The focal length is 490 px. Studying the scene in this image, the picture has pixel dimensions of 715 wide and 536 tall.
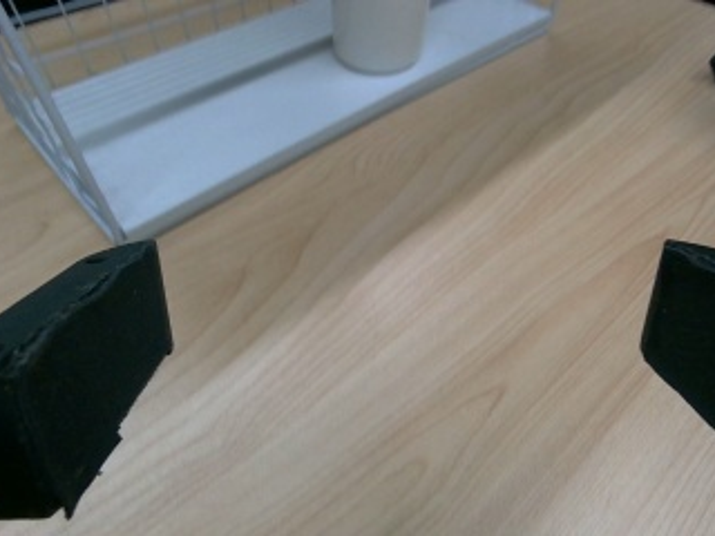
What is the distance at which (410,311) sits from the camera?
237mm

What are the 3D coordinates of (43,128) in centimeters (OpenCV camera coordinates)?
(-16.2, -7.2, 25.3)

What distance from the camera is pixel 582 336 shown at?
0.229 metres

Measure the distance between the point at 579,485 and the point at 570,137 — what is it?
0.234 m

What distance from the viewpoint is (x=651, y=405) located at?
0.206 metres

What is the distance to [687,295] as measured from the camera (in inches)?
3.01

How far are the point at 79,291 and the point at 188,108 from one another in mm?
273

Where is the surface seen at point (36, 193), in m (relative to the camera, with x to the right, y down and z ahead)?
(-0.186, -0.044, 0.286)

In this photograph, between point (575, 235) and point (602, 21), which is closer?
point (575, 235)

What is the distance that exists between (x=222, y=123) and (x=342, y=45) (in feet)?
0.332

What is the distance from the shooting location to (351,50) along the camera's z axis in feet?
1.080

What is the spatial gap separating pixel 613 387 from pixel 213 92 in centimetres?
29.2

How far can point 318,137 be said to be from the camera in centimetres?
30.2

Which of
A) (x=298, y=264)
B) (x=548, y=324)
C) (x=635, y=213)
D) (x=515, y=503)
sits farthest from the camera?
(x=635, y=213)

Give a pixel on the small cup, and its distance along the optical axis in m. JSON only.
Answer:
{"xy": [378, 32], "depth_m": 0.314}

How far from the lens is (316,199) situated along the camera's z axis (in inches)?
11.24

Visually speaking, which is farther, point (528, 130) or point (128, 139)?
point (528, 130)

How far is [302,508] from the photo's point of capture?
183 mm
